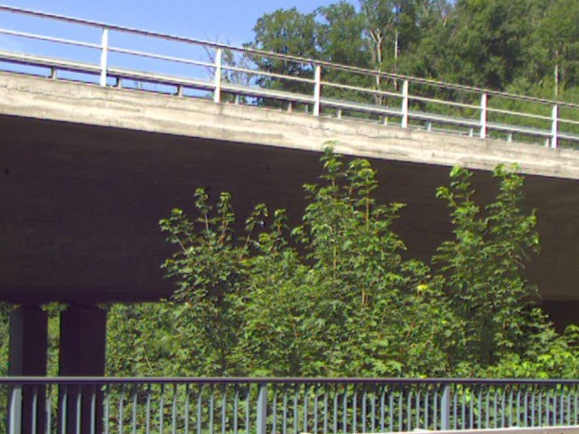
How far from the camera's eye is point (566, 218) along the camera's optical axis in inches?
1148

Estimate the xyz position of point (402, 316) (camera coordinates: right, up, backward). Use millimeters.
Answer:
(1589, -1396, -13276)

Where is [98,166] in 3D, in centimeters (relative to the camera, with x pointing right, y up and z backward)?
(-420, 109, -1946)

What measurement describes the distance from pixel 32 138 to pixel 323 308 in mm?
8234

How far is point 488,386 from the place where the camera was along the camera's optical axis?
12.1 m

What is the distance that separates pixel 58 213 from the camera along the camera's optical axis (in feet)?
63.3

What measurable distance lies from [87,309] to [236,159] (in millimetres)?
25302

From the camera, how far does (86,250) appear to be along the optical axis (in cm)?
2003

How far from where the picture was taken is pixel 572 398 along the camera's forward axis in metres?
12.4

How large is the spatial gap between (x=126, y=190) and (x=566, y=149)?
34.4ft

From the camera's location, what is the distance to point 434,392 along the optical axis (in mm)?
11263

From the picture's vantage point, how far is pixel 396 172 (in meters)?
22.5

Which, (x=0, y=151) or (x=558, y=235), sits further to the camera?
(x=558, y=235)

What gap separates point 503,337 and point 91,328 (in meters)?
33.4

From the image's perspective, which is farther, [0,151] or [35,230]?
[35,230]

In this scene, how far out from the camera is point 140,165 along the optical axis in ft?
65.8

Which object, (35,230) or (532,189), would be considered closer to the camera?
(35,230)

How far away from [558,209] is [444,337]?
686 inches

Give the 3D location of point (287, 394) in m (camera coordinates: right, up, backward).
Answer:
(-0.02, -1.95, -10.15)

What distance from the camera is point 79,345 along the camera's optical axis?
42.7 m

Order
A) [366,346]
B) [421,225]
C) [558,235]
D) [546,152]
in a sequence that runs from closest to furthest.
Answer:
[366,346] < [546,152] < [421,225] < [558,235]

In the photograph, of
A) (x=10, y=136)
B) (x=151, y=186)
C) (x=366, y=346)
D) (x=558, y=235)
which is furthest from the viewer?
(x=558, y=235)

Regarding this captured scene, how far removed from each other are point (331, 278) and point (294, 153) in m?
8.47
